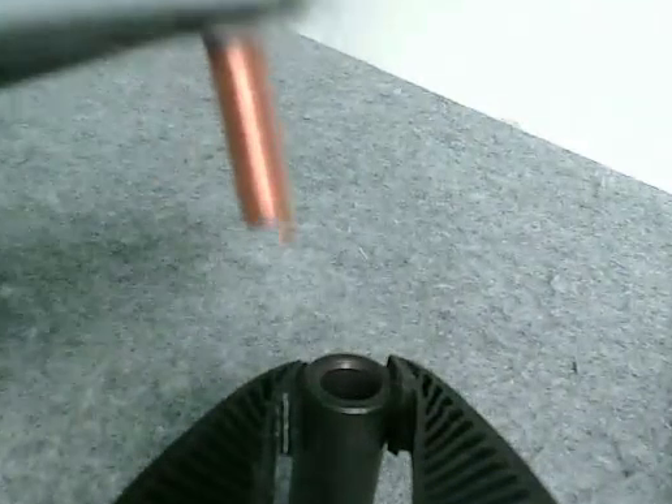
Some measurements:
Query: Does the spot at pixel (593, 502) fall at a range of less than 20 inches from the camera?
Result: yep
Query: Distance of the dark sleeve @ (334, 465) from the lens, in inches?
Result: The distance between the lens and the dark sleeve @ (334, 465) is 4.6 inches.
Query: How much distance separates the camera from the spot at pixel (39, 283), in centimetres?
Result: Looking through the camera, the spot at pixel (39, 283) is about 26.7 centimetres away.
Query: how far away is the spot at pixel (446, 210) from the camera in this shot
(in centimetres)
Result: The spot at pixel (446, 210) has a depth from the camera of 35.2 centimetres.
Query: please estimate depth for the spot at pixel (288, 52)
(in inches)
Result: The spot at pixel (288, 52) appears at a camera distance of 19.8 inches.
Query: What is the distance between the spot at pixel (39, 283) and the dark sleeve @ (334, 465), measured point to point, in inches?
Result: distance from the spot at pixel (39, 283) to the dark sleeve @ (334, 465) is roughly 7.9 inches
